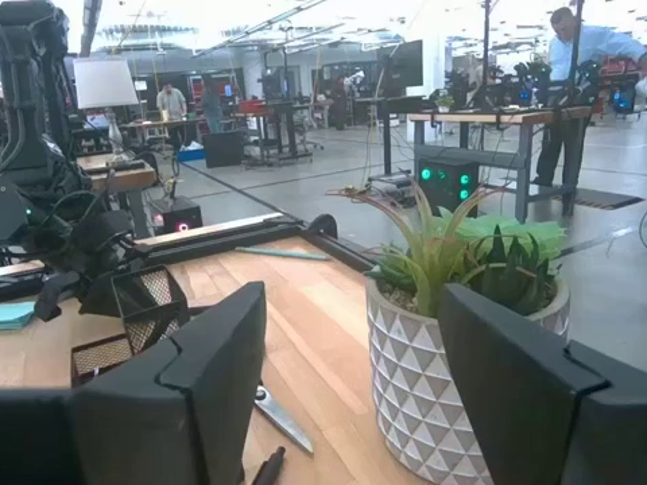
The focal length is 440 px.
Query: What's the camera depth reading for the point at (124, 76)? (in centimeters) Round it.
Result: 200
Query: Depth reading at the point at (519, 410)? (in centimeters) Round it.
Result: 7
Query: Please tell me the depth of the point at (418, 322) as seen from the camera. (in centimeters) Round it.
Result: 26
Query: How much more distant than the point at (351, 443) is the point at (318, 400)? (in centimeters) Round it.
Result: 5
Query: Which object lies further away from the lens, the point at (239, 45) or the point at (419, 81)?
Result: point at (239, 45)
